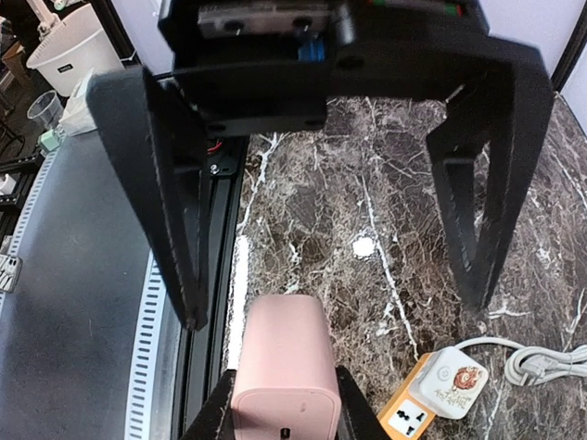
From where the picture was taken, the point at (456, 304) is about 0.36m away.
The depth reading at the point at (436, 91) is 0.11m.
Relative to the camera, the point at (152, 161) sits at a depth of 0.07m.
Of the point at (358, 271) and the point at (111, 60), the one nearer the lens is the point at (358, 271).
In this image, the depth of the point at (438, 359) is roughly 0.26m.
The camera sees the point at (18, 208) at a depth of 0.50m.
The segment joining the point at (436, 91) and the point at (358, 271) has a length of 0.31m.
